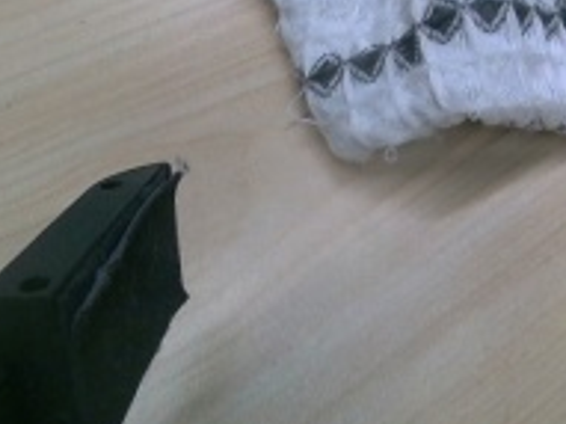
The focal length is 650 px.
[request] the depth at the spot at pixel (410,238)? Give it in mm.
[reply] Roughly 145 mm
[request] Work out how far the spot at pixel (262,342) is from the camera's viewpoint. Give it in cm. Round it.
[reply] Roughly 14 cm
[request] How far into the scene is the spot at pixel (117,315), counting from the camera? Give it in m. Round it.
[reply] Roughly 0.08 m
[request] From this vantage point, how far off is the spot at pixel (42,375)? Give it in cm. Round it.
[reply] Roughly 7 cm
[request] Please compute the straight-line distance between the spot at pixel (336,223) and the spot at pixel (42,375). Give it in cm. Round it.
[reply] Roughly 9 cm
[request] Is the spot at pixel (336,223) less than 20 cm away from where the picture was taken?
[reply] Yes
